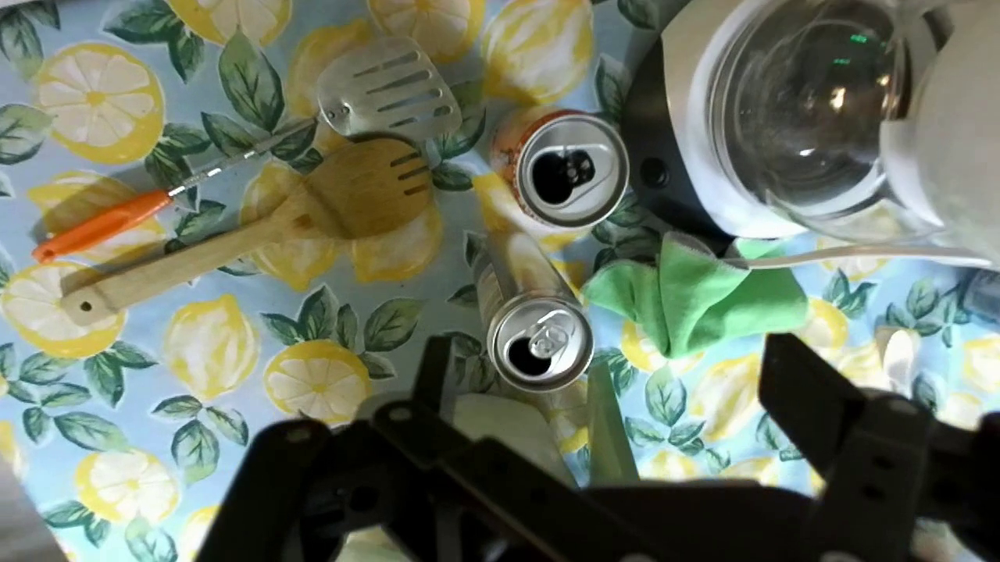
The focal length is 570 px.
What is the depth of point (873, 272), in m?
0.468
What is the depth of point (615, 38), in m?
0.392
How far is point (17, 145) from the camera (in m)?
0.380
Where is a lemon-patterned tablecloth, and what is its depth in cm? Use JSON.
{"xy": [422, 304], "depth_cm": 44.3}
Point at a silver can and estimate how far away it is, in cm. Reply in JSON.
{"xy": [539, 339], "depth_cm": 29.1}
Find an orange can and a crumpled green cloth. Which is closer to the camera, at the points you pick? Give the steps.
Orange can: pixel (562, 167), depth ≈ 26.8 cm
Crumpled green cloth: pixel (703, 300), depth ≈ 40.0 cm
Depths: 26.8 < 40.0
Answer: orange can
